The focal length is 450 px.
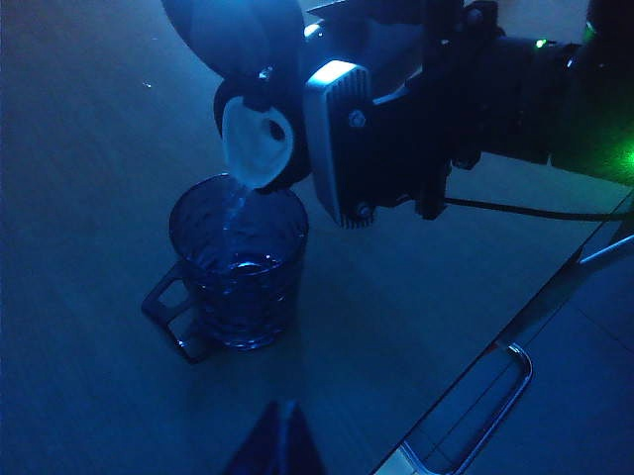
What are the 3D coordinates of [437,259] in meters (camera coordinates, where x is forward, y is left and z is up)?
(0.371, -0.092, -0.017)

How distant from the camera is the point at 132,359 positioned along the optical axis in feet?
0.978

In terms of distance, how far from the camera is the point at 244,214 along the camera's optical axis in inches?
11.93

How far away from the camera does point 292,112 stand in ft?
0.686

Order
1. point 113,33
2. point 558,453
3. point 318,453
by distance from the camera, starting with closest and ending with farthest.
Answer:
point 318,453, point 113,33, point 558,453

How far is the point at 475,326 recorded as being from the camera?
33.6 centimetres

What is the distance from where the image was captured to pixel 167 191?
1.284 feet

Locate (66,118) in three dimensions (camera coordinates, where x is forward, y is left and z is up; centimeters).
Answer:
(43.5, 24.9, 11.6)

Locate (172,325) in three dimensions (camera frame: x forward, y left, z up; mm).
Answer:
(304, 103, -58)

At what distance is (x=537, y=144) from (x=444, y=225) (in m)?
0.183

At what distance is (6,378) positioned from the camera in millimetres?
282

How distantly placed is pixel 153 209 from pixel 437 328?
9.79 inches

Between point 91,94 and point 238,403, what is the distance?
1.169 ft

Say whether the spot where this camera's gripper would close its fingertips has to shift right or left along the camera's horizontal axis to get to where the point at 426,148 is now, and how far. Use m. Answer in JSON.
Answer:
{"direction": "right", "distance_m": 0.059}

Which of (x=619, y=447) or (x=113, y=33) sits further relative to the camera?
(x=619, y=447)

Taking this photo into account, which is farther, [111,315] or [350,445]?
[111,315]

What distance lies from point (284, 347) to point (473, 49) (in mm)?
216

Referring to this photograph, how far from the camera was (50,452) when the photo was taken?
0.851 ft

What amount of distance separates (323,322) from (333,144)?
0.171 m

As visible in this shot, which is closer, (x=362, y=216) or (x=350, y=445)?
(x=362, y=216)

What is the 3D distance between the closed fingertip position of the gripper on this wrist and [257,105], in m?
0.153

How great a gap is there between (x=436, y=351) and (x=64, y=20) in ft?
1.843

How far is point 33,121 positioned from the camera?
1.405 ft

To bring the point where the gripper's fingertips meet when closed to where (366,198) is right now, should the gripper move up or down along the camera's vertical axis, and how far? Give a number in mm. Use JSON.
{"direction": "up", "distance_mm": 57}

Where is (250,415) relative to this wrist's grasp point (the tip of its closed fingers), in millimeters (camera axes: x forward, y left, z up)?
(188, 38, -73)

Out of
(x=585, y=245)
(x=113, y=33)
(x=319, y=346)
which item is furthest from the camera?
(x=113, y=33)

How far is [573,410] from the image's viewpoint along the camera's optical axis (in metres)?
1.178
